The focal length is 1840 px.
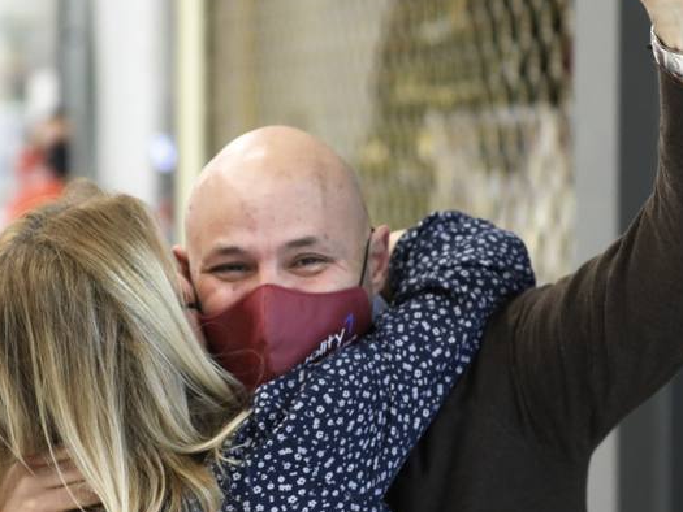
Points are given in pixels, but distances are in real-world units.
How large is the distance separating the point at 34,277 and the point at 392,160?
9.59 ft

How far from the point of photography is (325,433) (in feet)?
5.36

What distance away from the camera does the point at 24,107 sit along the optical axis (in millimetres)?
13904

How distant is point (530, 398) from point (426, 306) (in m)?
0.14

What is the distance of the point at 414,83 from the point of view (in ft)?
14.3

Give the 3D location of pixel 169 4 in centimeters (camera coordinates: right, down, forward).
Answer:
(-55, -81, 595)

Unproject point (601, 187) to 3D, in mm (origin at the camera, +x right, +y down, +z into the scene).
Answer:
(432, -113, 3102)

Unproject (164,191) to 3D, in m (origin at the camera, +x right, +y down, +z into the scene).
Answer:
(-0.60, -0.22, 6.27)

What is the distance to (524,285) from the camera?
6.38ft

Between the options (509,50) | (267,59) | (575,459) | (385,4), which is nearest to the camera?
(575,459)

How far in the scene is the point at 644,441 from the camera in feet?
9.90

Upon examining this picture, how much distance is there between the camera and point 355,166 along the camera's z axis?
474cm

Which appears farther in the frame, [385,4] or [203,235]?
[385,4]

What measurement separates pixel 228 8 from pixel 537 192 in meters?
2.35

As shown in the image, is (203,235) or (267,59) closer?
(203,235)

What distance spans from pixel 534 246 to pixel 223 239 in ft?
6.33

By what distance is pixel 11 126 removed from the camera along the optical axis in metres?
14.0

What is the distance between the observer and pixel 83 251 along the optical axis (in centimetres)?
162

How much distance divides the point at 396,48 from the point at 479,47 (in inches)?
20.3

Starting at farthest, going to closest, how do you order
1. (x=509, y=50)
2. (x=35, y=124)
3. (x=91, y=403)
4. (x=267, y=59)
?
1. (x=35, y=124)
2. (x=267, y=59)
3. (x=509, y=50)
4. (x=91, y=403)

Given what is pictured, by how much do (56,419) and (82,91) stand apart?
6.33m

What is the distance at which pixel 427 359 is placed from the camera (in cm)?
178
